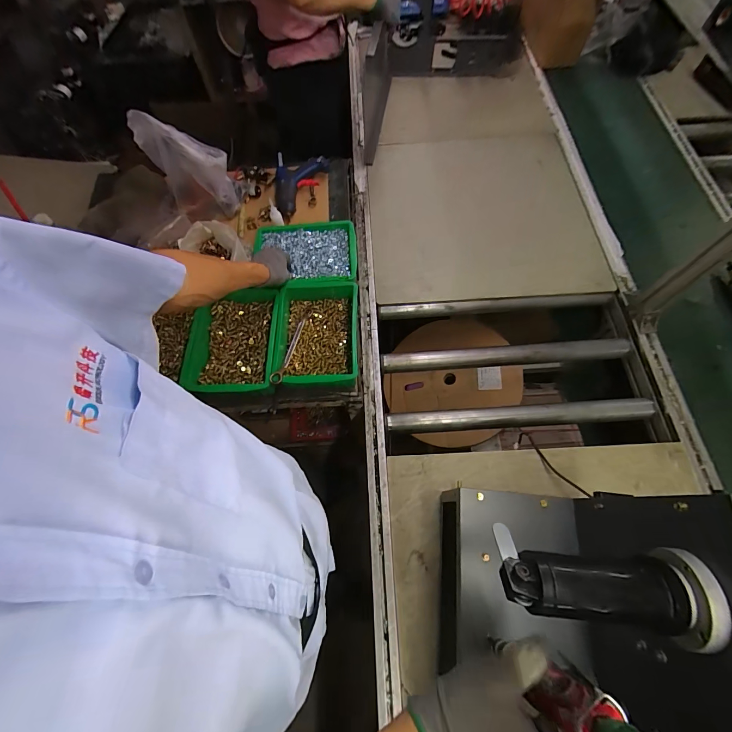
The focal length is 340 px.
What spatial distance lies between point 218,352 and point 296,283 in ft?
0.783

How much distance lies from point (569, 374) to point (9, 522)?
1327mm

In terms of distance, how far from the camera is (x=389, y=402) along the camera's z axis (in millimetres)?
1038

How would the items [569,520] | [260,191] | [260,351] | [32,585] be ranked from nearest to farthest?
[32,585], [569,520], [260,351], [260,191]

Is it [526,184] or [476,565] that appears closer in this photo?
[476,565]

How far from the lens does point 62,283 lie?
0.276 metres

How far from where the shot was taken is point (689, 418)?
71.9cm

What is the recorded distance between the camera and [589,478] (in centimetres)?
67.4

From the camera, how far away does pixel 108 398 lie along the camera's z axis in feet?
0.741

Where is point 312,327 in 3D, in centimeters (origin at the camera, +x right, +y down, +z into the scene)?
(-12.5, -9.0, 80.1)

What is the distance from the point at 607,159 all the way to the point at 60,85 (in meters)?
2.546

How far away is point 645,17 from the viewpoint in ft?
3.960

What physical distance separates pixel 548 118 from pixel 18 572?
1.540 meters

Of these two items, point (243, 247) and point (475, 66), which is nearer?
point (243, 247)

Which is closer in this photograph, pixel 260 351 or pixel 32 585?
pixel 32 585

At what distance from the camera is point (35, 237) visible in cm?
24.1

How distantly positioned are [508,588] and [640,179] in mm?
1347

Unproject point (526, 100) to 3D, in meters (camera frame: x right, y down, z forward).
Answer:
(0.555, -0.915, 1.177)

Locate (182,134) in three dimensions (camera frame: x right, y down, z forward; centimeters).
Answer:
(-41.0, -51.6, 76.2)

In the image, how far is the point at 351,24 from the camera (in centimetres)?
139.5

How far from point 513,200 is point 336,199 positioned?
1.774ft

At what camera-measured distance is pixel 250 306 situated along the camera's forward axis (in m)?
0.805

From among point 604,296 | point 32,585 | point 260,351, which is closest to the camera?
point 32,585
